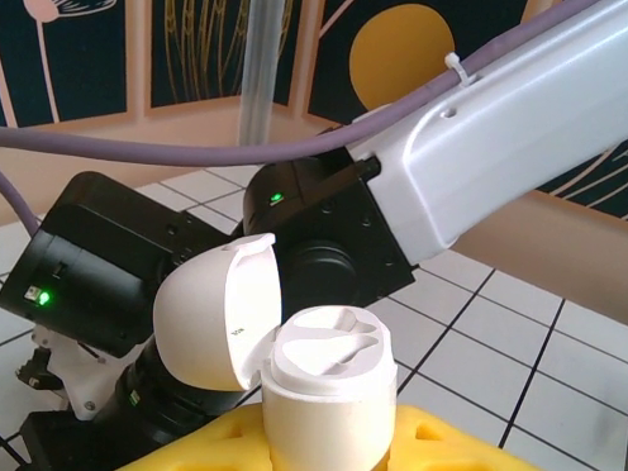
**Question:** Camera distance of the open charging case near (324, 412), in inches? No need to be exact. Spell it out.
**Answer:** Three inches

**Question:** distance the spot at (439, 52) and the spot at (339, 319)
I need it in inches. No need to be exact. Spell it out.
**Answer:** Twenty-nine inches

**Question:** Please tell me the depth of the spot at (265, 420) as seen from the camera. I need it in inches. No need to be exact. Spell it out.
**Answer:** Three inches

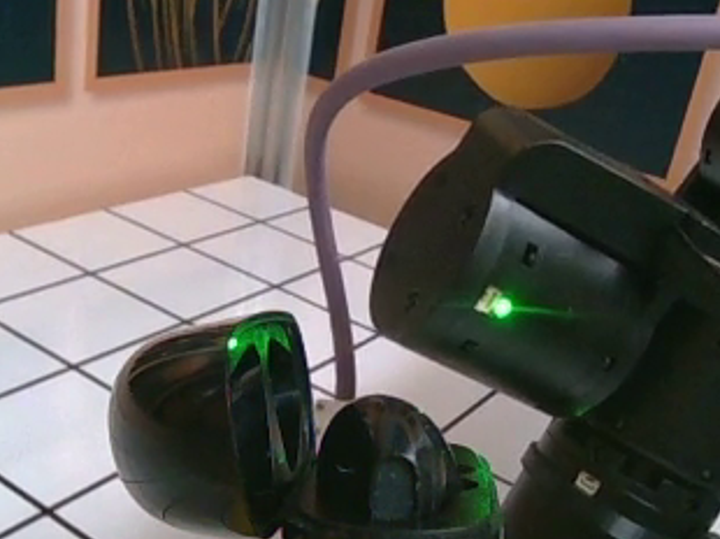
**Question:** Camera distance of the spot at (549, 1), in inches? No need to be exact. Spell it out.
**Answer:** Thirty-two inches

**Question:** distance the spot at (451, 289) and the spot at (80, 189)
I need it in inches. No need to be exact. Spell it out.
**Answer:** Twenty-six inches

**Question:** Please tell me the depth of the spot at (80, 189) as seen from the camera. I need it in inches. No need to be exact. Spell it out.
**Answer:** Thirty-two inches

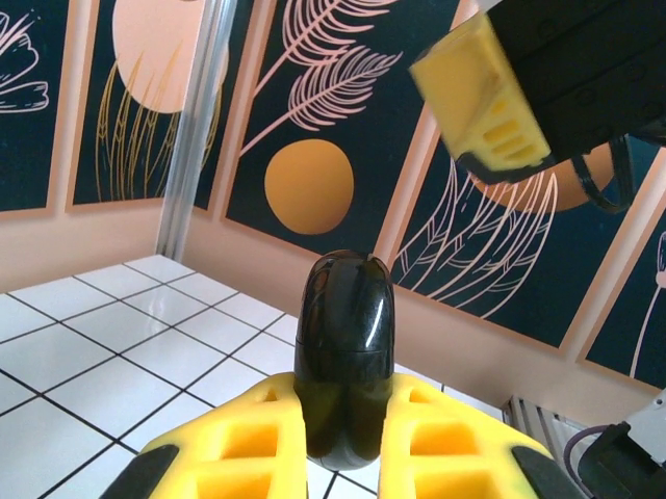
**Question:** Camera distance of the glossy black charging case near (343, 355), in inches? No need to be exact. Spell it out.
**Answer:** Three inches

**Question:** distance the glossy black charging case near (343, 355) and the spot at (276, 154)
I need it in inches. No need to be exact. Spell it out.
**Answer:** Twenty-nine inches

**Question:** Please tell me the depth of the spot at (472, 64) as seen from the camera. I need it in inches. No need to be exact. Spell it out.
**Answer:** Four inches

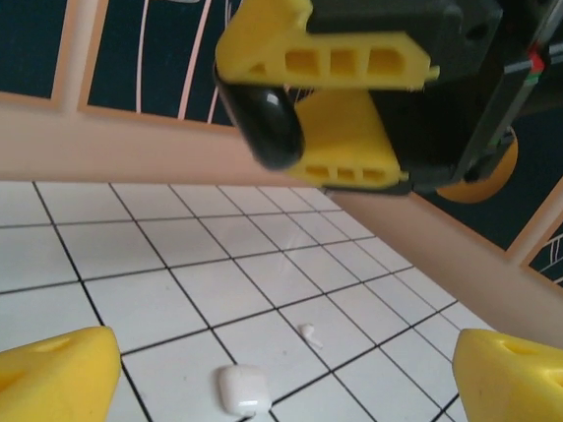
**Question:** Camera distance of the spot at (441, 41), in inches? No need to be exact. Spell it out.
**Answer:** Four inches

**Question:** distance the small white case near (242, 389) and the white earbud near (308, 332)
I need it in inches. No need to be exact. Spell it out.
**Answer:** Five inches

**Question:** Please tell me the depth of the white earbud near (308, 332) as seen from the camera. I need it in inches. No need to be exact. Spell it out.
**Answer:** Eighteen inches

